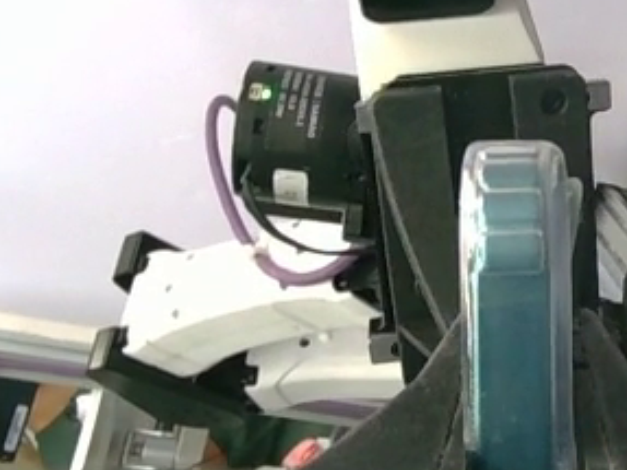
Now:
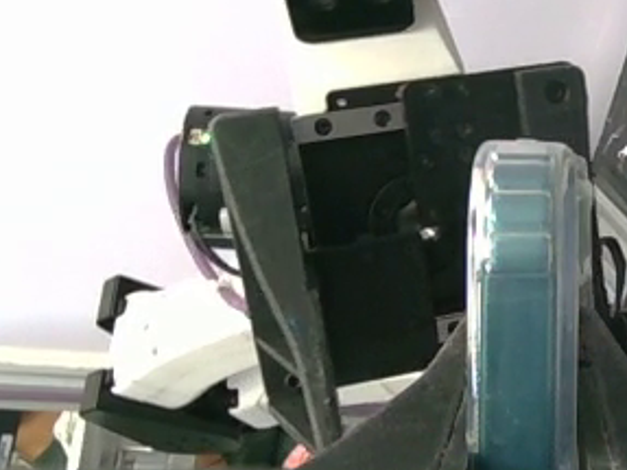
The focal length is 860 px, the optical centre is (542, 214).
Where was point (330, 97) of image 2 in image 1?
moved
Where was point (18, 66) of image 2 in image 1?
[79, 44]
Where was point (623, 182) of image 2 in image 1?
out of view
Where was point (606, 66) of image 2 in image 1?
out of view
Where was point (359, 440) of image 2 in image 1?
on the gripper
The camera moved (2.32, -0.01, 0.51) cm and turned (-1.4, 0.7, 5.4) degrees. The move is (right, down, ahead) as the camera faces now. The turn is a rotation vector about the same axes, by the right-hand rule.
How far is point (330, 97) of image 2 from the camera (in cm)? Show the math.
Match in image 1: it moved, so can't triangulate
Estimated depth ≈ 29.0 cm
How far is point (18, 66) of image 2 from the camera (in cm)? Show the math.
Match in image 1: (79, 44)
Lens distortion: too large to triangulate
Estimated depth ≈ 70.2 cm
